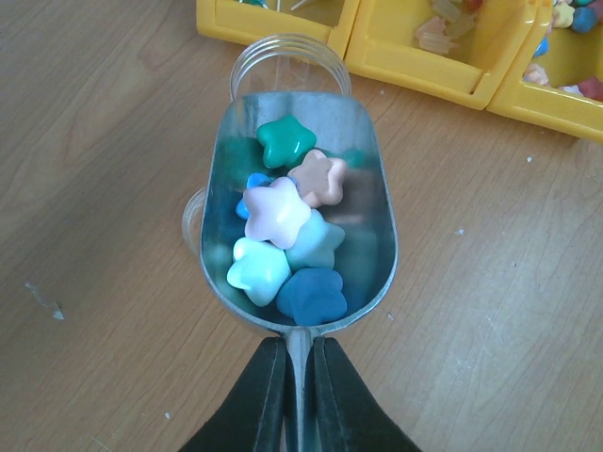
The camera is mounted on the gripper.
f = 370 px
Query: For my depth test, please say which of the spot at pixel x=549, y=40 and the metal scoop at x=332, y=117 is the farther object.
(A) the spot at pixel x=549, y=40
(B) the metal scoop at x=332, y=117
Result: (A) the spot at pixel x=549, y=40
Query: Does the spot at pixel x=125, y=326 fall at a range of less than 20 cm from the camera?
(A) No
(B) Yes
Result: (A) No
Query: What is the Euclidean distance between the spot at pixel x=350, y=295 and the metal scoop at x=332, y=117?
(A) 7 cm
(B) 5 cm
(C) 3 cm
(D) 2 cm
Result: (A) 7 cm
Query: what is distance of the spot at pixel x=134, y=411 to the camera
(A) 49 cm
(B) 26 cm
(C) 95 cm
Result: (B) 26 cm
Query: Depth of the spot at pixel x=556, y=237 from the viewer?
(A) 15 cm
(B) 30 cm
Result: (B) 30 cm
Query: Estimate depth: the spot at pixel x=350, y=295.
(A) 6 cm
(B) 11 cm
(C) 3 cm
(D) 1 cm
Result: (B) 11 cm
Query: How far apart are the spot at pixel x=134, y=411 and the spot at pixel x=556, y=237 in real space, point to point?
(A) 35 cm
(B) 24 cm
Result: (A) 35 cm
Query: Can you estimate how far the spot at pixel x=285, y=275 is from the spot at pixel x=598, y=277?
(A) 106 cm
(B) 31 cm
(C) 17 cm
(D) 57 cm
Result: (B) 31 cm
